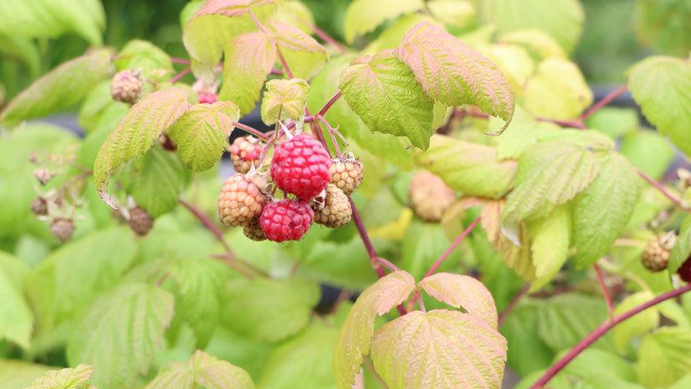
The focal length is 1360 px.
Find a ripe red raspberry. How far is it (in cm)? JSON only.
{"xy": [300, 167], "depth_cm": 43.9}
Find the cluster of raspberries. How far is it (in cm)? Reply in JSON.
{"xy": [292, 179], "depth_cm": 44.1}
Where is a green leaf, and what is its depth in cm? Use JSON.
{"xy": [442, 377], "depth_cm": 46.3}
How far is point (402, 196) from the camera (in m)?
0.659
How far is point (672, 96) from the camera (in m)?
0.584
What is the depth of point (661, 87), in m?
0.584
